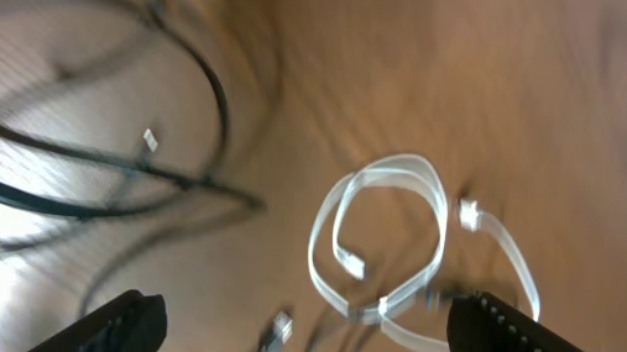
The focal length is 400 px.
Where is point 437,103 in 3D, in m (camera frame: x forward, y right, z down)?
(0.310, 0.095, -0.056)

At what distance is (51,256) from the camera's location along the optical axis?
241mm

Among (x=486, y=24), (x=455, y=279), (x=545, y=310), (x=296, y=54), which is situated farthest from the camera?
(x=545, y=310)

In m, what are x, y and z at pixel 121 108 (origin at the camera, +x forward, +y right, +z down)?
(0.232, -0.112, -0.040)

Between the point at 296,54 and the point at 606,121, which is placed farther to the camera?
the point at 606,121

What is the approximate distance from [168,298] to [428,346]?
25.2 centimetres

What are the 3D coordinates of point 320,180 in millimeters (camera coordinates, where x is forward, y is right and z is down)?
(294, 5, 4)

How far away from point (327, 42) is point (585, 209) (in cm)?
33.1

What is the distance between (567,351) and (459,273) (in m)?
0.326

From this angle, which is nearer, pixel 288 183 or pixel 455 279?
pixel 288 183

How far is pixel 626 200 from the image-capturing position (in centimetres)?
43.2

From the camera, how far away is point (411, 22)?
0.282m

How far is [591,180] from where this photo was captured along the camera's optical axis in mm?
401

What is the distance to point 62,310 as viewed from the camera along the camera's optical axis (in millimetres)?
253

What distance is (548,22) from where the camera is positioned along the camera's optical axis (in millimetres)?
323

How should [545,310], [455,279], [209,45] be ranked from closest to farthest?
1. [209,45]
2. [455,279]
3. [545,310]

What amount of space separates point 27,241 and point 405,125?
0.855 ft

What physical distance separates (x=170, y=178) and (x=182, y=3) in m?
0.105

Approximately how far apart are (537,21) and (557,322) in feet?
1.098

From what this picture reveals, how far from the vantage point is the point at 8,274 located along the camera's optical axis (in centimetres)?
23.5

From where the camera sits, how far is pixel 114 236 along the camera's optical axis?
252mm

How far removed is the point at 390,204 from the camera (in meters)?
0.323
